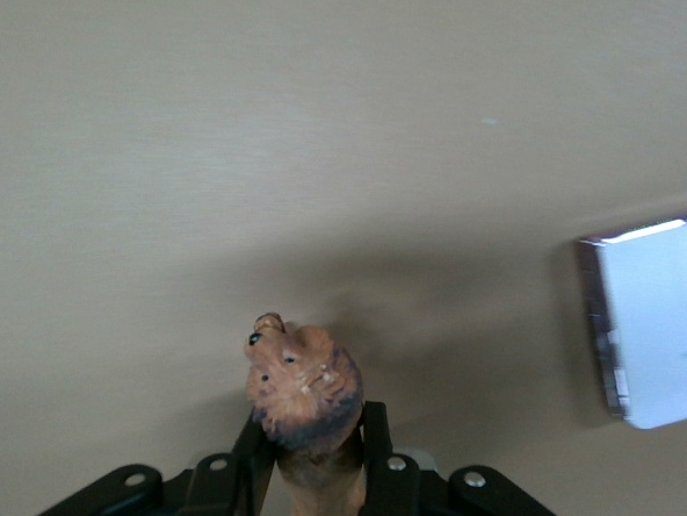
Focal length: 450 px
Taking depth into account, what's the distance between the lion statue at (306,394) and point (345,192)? 3.9 inches
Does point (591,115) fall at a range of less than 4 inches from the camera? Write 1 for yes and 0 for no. 0
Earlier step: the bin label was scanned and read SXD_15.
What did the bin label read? SXD_15
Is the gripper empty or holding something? Holding something
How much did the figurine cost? I can't tell its price from the photo.
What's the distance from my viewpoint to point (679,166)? 7.9 inches
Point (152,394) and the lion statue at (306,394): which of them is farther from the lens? Point (152,394)
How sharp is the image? The image is a bit soft and grainy, with muted colours.
